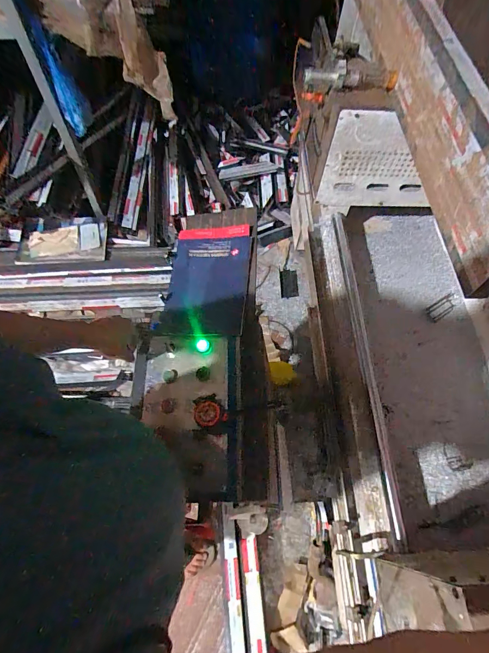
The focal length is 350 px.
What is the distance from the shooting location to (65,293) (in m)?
1.805

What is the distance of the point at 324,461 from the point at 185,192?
163.1 cm

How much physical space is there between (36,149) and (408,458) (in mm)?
2093

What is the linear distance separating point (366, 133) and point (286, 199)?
99.2 cm

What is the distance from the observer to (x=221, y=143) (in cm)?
233.7

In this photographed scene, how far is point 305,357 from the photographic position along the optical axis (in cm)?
170.7

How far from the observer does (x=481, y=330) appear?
1.243m

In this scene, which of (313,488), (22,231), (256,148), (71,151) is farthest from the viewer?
(256,148)

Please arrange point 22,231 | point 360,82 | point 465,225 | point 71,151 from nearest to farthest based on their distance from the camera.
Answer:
point 465,225 < point 360,82 < point 71,151 < point 22,231

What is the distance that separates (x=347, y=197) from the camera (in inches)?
51.60

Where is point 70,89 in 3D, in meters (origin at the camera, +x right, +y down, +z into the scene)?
(-0.724, -0.984, 1.493)

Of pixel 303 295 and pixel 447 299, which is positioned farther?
pixel 303 295

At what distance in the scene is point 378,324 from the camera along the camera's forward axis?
53.68 inches

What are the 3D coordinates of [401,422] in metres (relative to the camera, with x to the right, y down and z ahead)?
(0.540, 0.332, 1.191)

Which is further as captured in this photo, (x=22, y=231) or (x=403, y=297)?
(x=22, y=231)

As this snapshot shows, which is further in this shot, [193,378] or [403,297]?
[403,297]

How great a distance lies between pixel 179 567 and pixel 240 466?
0.202 metres

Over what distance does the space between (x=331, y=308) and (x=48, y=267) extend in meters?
1.508

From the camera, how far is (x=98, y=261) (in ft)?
6.104

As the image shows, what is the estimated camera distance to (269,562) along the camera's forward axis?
4.369ft

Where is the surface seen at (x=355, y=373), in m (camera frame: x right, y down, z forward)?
(0.386, 0.165, 1.209)

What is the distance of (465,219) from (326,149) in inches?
26.06

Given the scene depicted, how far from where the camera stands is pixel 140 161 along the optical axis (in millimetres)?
2143
